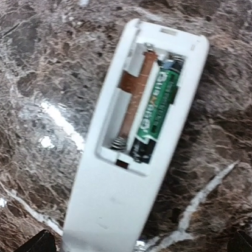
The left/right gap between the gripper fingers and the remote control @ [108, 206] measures 0.6 inches to the left.
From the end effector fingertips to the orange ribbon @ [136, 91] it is 2.8 inches.
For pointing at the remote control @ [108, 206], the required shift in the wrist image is up.
